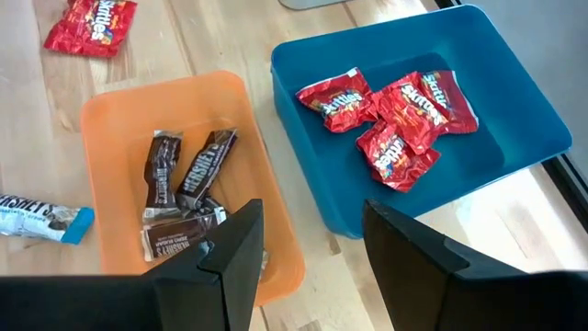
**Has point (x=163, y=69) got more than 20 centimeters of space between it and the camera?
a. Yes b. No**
a

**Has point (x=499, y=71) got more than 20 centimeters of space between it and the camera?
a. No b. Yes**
b

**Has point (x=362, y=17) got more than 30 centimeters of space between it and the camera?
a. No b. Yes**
b

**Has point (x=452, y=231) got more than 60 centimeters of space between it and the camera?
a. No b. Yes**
a

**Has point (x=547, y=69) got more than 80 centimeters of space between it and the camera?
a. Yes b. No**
a

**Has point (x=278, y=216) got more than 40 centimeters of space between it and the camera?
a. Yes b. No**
b

